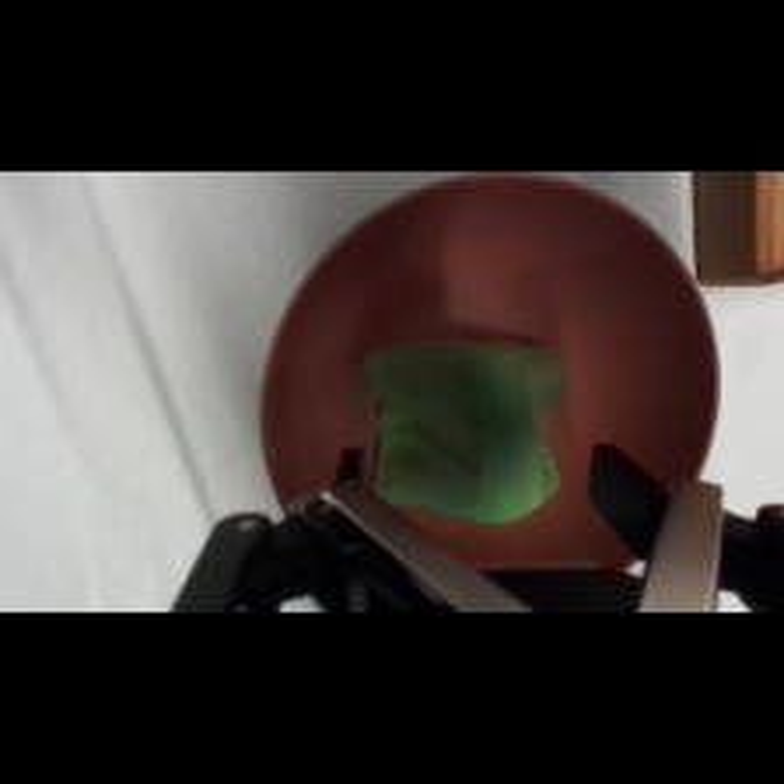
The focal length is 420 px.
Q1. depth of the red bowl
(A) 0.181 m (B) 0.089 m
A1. (A)

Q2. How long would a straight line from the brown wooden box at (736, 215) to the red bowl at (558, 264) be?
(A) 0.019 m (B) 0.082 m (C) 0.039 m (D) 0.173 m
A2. (B)

